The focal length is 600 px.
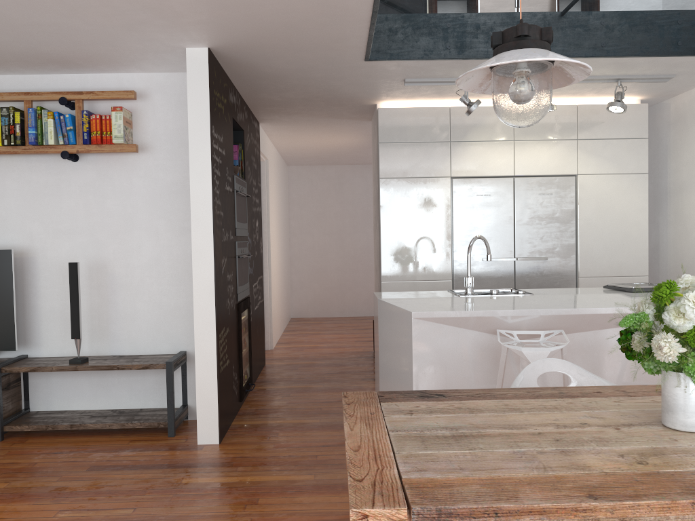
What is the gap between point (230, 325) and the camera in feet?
14.1

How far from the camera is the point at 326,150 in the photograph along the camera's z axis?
326 inches

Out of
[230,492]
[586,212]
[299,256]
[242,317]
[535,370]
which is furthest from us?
[299,256]

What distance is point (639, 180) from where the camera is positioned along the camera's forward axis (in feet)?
17.6

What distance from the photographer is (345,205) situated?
9.90 meters

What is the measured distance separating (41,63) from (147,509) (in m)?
2.95

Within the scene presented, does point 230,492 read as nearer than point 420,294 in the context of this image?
Yes

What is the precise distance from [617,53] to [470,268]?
179 cm

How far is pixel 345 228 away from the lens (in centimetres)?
992

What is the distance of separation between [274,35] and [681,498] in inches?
124

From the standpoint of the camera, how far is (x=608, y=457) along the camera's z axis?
1517mm

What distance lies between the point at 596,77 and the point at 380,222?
207cm

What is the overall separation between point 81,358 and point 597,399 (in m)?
3.37

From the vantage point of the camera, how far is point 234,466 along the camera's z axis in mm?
3464

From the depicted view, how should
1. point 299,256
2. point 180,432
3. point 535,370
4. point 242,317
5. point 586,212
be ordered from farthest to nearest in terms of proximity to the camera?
point 299,256
point 586,212
point 242,317
point 180,432
point 535,370

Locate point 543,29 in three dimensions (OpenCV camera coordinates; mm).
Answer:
(548, -645, 1679)

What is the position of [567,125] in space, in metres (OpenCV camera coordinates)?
(1.94, -1.20, 5.33)

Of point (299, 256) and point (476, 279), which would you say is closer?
point (476, 279)

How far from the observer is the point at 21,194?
4.30 m

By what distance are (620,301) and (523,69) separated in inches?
96.6

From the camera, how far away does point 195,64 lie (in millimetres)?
3758

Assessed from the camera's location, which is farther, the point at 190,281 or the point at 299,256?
the point at 299,256

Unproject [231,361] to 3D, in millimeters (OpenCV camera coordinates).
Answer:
(-831, 724, 4295)
